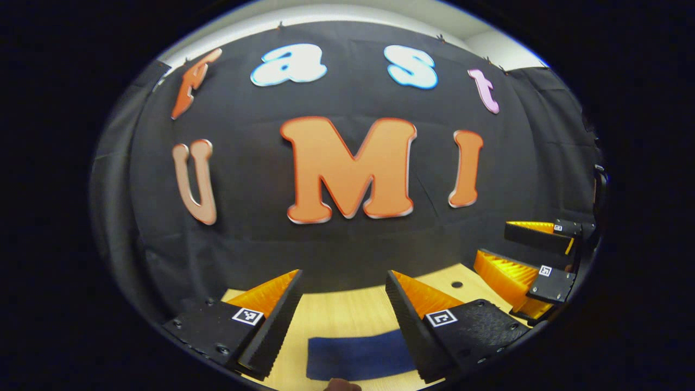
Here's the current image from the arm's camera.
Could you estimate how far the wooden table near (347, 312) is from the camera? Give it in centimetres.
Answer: 56.9
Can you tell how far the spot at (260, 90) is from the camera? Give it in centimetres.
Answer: 35.8
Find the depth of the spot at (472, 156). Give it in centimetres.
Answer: 51.8
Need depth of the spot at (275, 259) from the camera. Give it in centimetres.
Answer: 52.6
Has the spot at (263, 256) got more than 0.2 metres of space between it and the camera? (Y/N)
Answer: Y
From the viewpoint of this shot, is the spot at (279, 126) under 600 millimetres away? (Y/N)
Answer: Y
